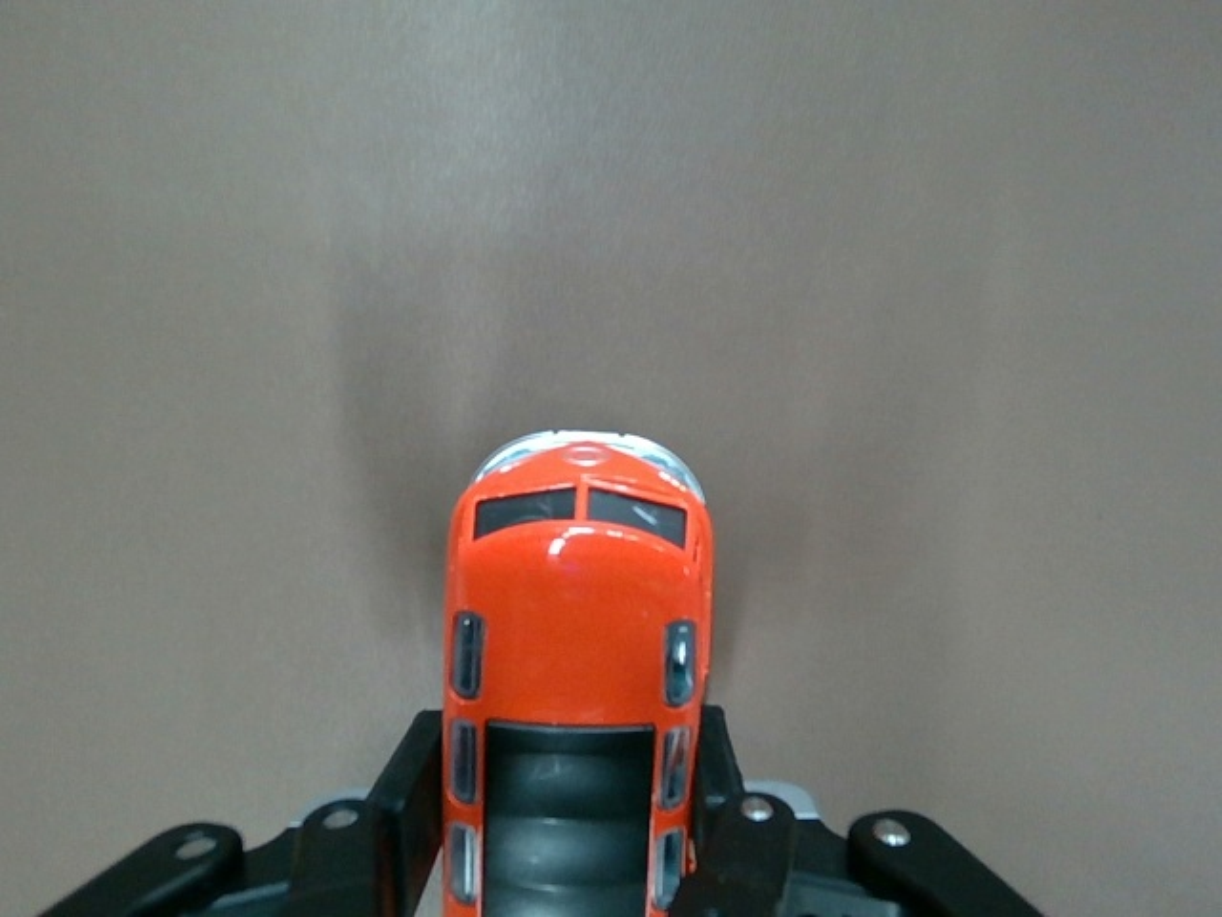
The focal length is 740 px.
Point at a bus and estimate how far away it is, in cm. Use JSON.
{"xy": [579, 568], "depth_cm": 12.0}
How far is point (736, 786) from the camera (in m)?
0.126
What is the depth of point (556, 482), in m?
0.126
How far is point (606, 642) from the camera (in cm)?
12.2
